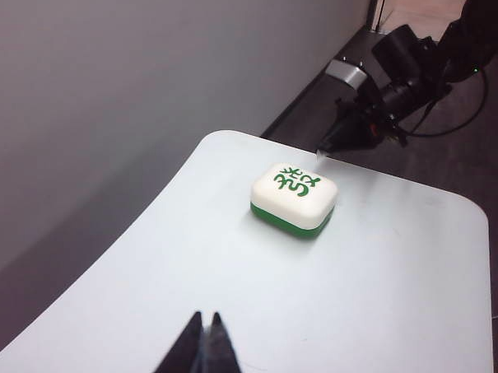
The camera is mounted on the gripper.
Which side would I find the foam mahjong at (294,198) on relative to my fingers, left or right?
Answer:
right
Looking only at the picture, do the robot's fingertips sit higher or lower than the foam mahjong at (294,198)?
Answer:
lower
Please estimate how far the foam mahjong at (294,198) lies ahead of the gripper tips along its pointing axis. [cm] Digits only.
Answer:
33
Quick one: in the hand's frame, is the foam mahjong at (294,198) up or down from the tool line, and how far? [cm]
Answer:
17 down
